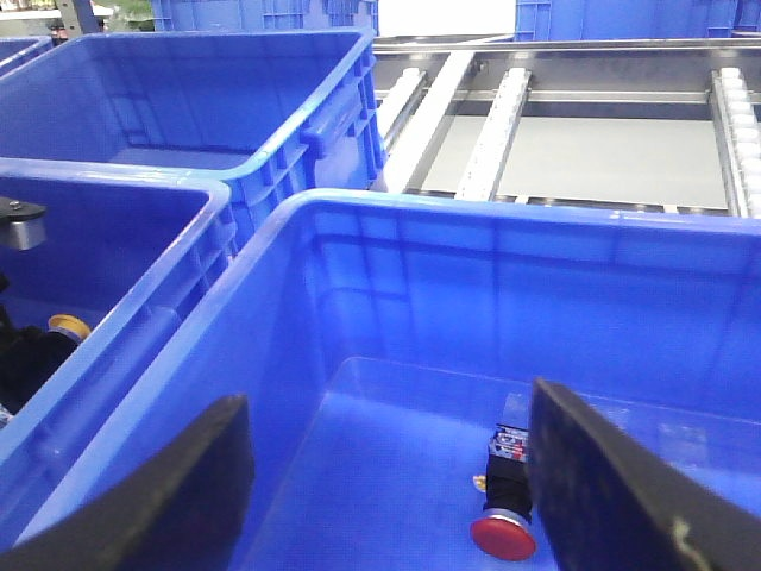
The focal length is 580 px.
**To nudge the round red cap at pixel (501, 538) with the gripper, which way should the gripper head, right or left, from the camera's view?**
Right.

**Would a gripper nudging the round red cap at pixel (501, 538) straight to the image's closest side edge push it left or right?**
Right.

